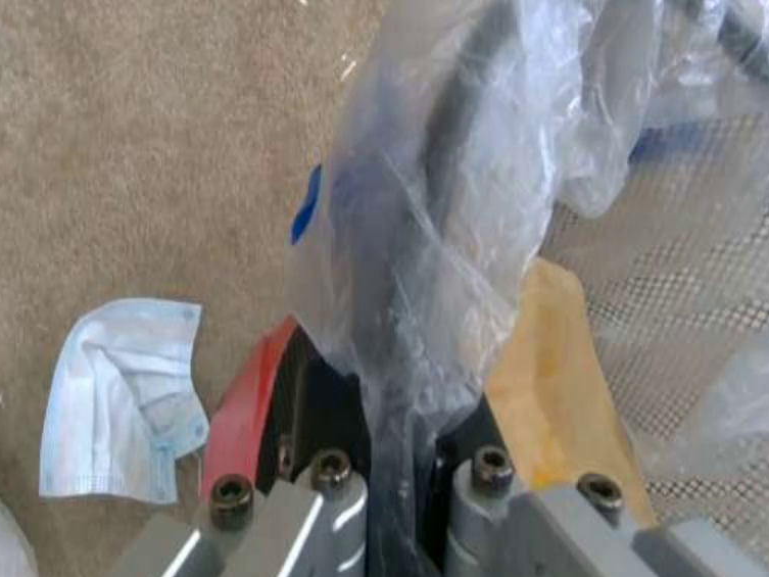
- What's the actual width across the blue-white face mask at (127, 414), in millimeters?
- About 102 mm across.
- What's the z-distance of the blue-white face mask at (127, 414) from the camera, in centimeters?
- Approximately 34.9 cm.
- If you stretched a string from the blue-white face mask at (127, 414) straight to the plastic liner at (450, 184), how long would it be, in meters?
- 0.306 m or so.
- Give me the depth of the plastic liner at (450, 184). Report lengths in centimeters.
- 9.8 cm, roughly.
